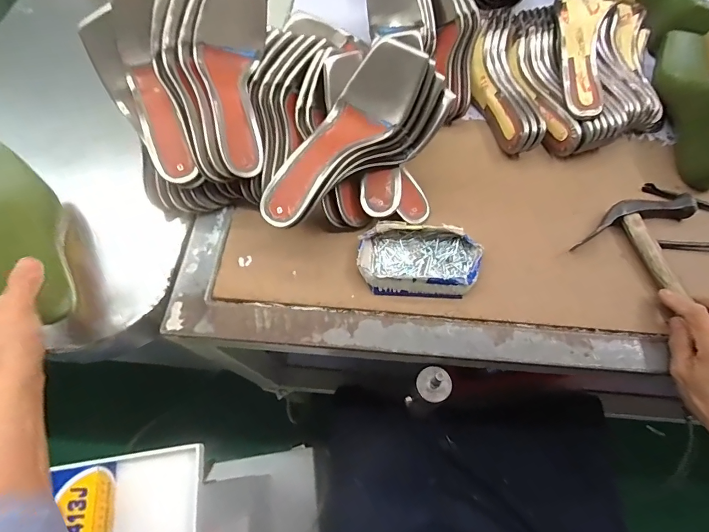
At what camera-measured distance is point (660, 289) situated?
405 mm

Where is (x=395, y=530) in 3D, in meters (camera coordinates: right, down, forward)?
(0.054, 0.336, 0.503)

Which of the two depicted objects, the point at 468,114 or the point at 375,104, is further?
the point at 468,114

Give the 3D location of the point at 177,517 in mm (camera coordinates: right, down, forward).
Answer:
(-188, 270, 446)

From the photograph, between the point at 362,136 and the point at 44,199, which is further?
the point at 44,199

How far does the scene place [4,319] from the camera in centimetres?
35.1

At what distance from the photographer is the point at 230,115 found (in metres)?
0.451

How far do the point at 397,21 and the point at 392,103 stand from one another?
21.8 centimetres

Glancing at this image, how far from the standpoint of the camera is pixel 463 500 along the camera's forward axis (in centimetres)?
52.9

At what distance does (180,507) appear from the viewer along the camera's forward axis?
1.474ft

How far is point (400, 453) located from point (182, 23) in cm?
60.3

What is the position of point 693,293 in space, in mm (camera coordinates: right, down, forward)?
(362, 30, 395)

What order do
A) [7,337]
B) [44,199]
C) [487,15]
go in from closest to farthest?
[7,337], [44,199], [487,15]

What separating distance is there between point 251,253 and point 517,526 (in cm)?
47.9

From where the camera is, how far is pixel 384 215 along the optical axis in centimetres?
44.7

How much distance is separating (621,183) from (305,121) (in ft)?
1.343

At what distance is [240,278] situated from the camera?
0.460 m

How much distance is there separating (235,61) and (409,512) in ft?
1.973

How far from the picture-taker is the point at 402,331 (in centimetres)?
42.2

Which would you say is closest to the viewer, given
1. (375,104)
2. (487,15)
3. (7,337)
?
(7,337)

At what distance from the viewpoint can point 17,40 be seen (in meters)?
0.650

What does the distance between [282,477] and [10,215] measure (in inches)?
29.38

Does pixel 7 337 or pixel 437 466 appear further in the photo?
pixel 437 466
